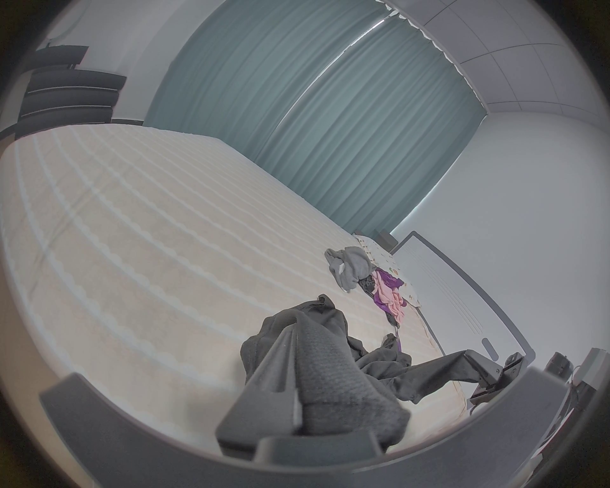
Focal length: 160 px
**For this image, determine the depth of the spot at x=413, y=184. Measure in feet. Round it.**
5 ft

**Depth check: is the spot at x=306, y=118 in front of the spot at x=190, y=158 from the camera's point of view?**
no

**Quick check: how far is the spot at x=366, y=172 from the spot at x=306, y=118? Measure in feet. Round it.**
3 ft

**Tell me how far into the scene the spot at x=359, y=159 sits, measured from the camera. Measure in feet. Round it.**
5 ft

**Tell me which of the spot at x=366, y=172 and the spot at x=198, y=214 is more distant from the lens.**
the spot at x=366, y=172

